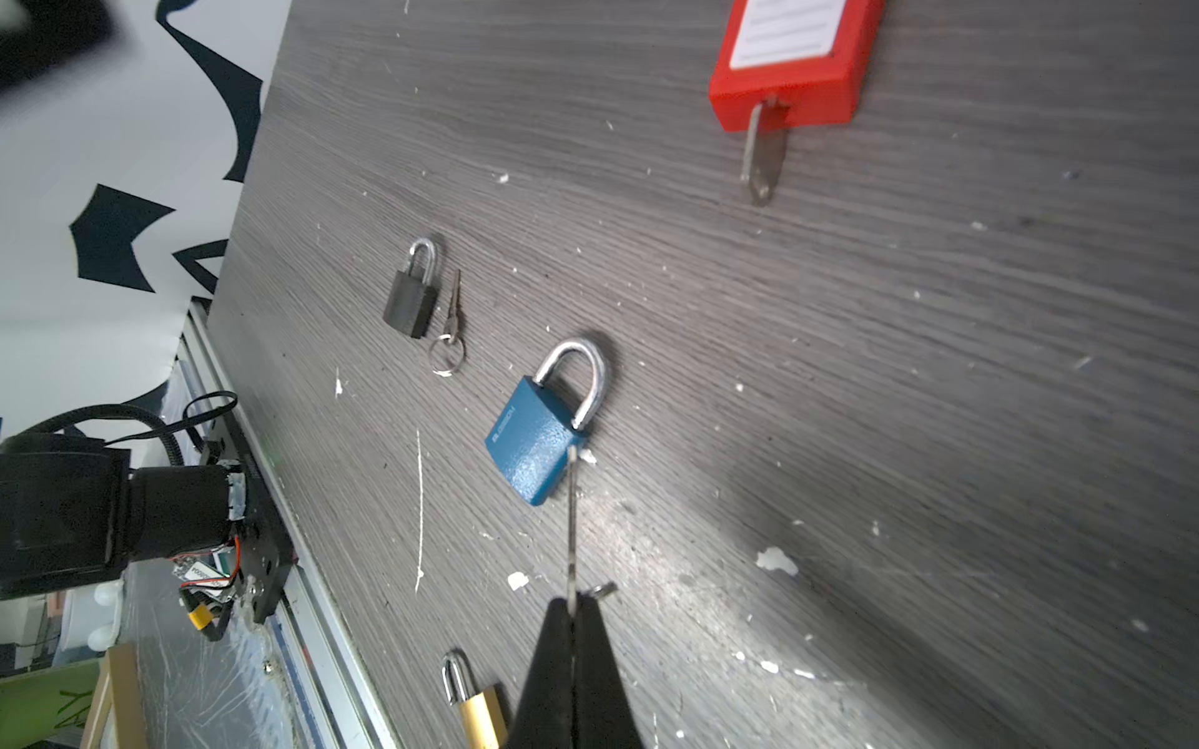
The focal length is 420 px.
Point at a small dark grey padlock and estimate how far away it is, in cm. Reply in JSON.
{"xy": [414, 294], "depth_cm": 22.9}
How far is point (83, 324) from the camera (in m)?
0.472
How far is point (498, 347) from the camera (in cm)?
20.2
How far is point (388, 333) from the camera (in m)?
0.259
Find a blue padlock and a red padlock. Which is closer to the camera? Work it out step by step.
Blue padlock: pixel (534, 432), depth: about 16.6 cm
Red padlock: pixel (789, 73), depth: about 11.6 cm
Compare the depths: 11.6 < 16.6
Closer to the camera: red padlock
